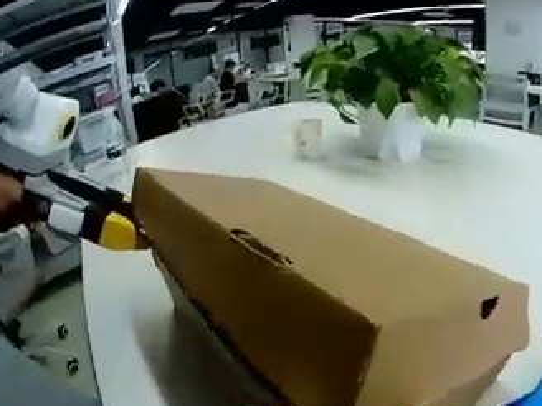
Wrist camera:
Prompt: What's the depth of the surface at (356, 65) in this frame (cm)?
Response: 61.9 cm

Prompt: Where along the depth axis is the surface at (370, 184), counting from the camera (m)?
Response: 0.601 m

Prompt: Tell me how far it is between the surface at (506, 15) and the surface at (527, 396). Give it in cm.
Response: 583.1 cm

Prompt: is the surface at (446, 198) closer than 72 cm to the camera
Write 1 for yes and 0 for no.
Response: 1

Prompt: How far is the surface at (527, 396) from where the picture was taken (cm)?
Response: 14.0 cm

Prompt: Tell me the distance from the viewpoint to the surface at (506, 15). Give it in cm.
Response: 388.6 cm

